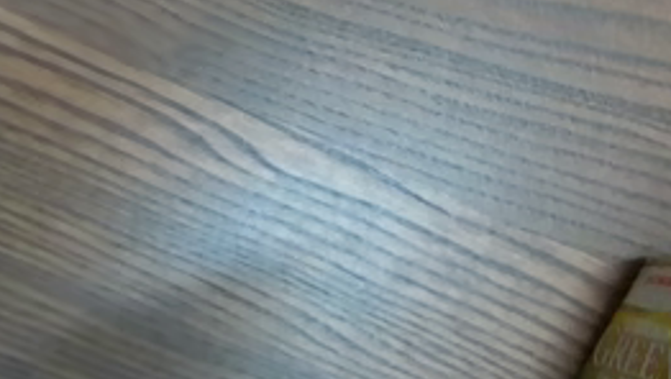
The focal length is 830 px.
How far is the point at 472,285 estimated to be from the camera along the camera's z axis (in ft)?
0.948

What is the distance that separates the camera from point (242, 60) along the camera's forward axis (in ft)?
0.896

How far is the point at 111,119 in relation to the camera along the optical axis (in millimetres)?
263

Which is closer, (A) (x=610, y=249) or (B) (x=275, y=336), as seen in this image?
(B) (x=275, y=336)

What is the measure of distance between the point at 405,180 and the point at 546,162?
0.052m

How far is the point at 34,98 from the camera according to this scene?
258 millimetres

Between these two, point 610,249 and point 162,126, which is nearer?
point 162,126

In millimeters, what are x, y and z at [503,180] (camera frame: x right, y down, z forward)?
(58, -3, 293)

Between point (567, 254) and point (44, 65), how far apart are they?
0.188 meters

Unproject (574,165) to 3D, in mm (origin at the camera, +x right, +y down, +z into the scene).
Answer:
(84, -9, 299)

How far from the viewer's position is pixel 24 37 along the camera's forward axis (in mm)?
258

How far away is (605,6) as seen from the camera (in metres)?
0.305

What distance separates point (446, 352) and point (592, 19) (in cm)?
12.9

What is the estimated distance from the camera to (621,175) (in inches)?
11.94

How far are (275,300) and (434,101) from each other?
0.087 m

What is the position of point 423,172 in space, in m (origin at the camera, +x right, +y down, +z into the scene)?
(0.030, -0.006, 0.286)

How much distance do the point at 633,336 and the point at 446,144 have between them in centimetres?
8.8

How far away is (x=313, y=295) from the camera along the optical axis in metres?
0.276

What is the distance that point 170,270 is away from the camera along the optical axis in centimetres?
26.5

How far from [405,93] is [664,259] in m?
0.108
